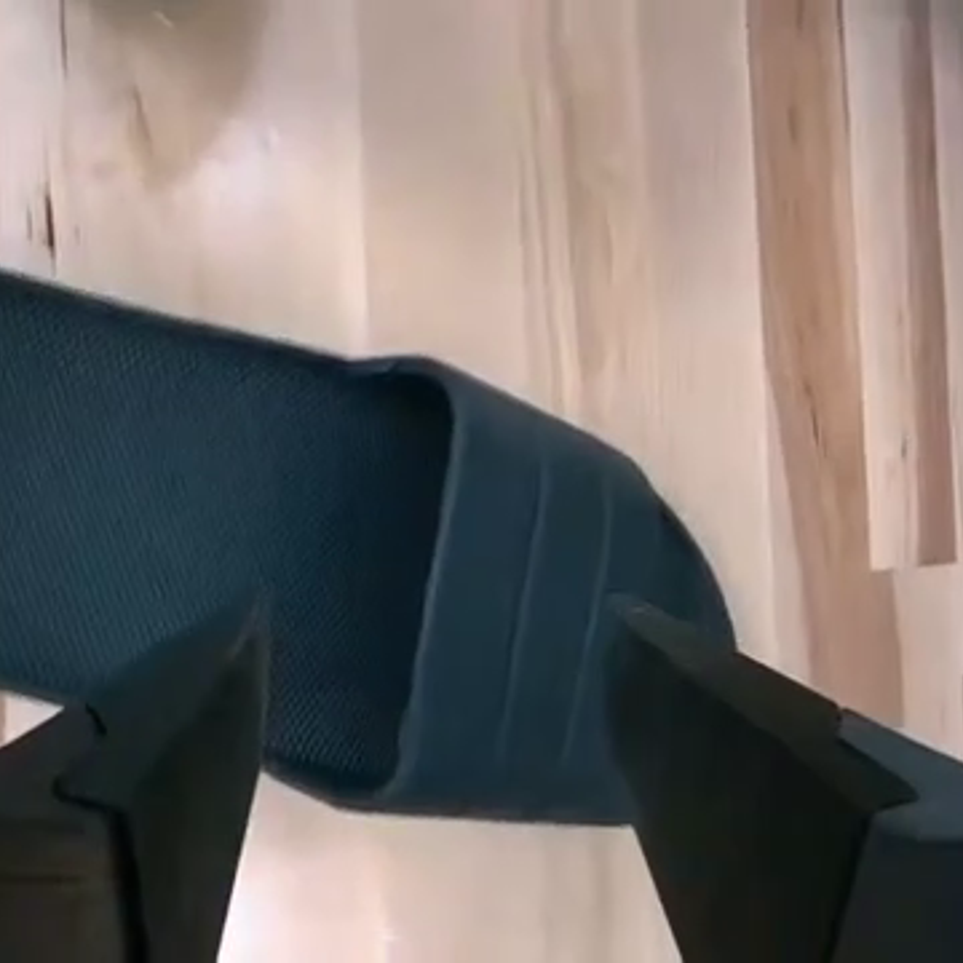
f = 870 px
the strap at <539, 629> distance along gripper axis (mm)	56
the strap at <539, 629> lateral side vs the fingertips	right
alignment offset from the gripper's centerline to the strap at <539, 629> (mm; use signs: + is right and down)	(23, 30)
